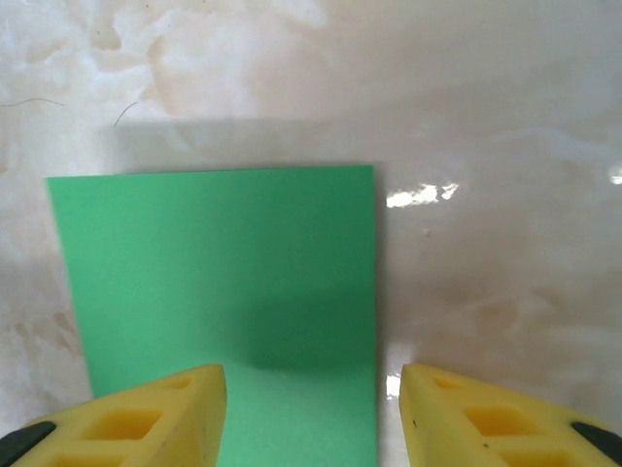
The distance between the lens and point [317, 449] is 0.114 m.
Measured point to point, point [391, 229] and point [519, 382] are 0.046 m apart.
Point [391, 229] sits 0.093 m from the camera.
Between point [149, 240] and point [280, 96], the one more in the foreground is point [280, 96].
